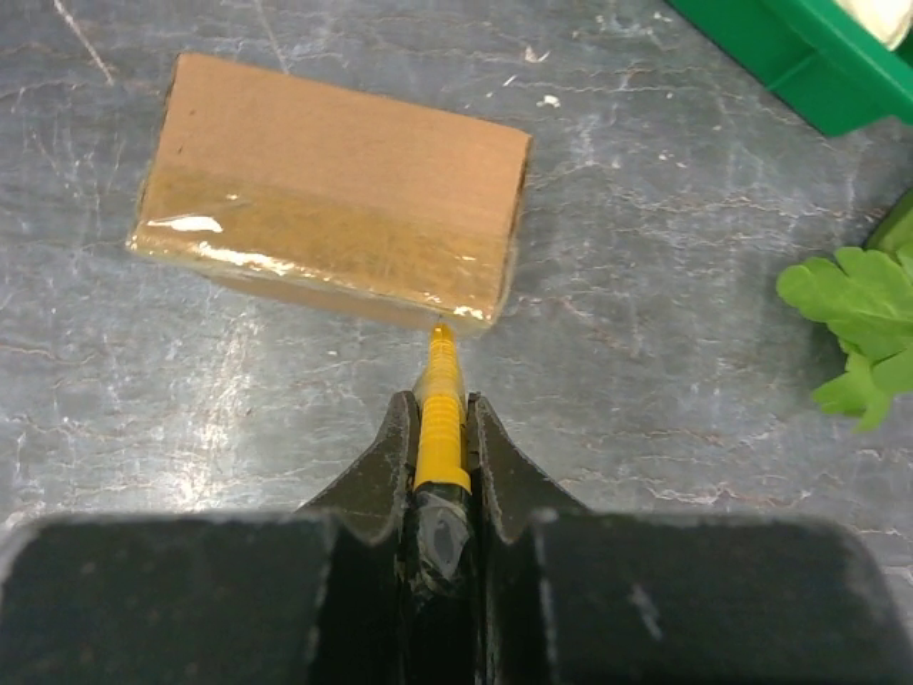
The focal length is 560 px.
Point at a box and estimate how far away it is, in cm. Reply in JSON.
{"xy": [303, 191], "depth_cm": 16.4}
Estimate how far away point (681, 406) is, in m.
0.28
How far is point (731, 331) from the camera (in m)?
0.29
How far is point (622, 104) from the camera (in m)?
0.28
